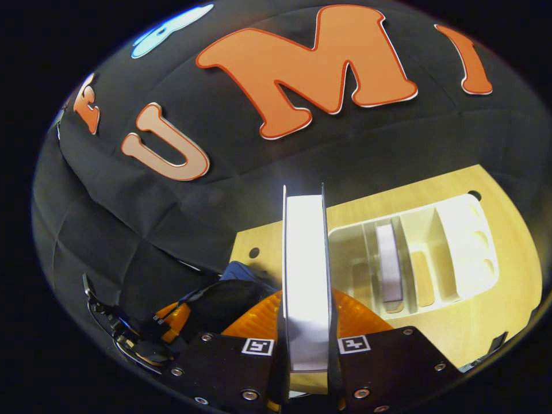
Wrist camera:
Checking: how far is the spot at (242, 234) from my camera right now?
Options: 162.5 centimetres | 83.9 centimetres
83.9 centimetres
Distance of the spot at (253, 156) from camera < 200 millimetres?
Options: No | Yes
No
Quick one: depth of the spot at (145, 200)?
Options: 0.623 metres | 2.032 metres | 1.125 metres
0.623 metres
